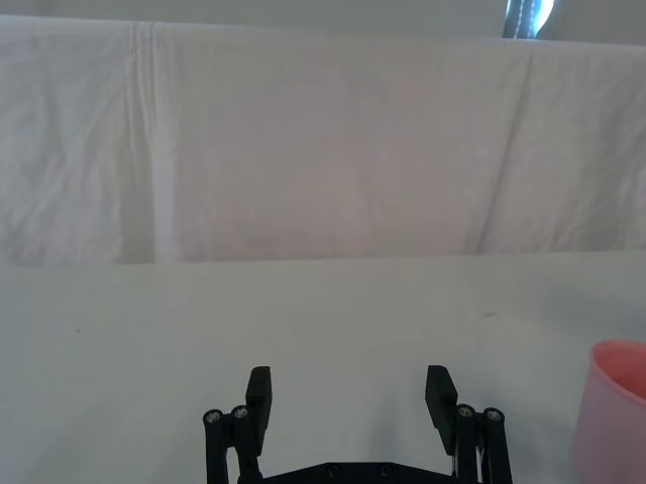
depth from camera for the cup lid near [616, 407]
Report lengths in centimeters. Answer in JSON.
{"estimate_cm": 24.2}

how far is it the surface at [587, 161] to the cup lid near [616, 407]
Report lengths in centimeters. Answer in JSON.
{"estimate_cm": 50.7}

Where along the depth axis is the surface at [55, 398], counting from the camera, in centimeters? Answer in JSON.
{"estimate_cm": 33.6}

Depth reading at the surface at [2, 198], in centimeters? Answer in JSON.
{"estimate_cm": 53.9}

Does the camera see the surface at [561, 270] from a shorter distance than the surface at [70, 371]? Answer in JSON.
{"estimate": false}

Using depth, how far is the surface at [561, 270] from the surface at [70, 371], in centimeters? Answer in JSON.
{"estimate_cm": 62.1}

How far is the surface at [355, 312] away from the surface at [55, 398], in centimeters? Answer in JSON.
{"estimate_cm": 29.8}

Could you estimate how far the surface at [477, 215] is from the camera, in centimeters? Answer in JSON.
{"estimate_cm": 64.4}

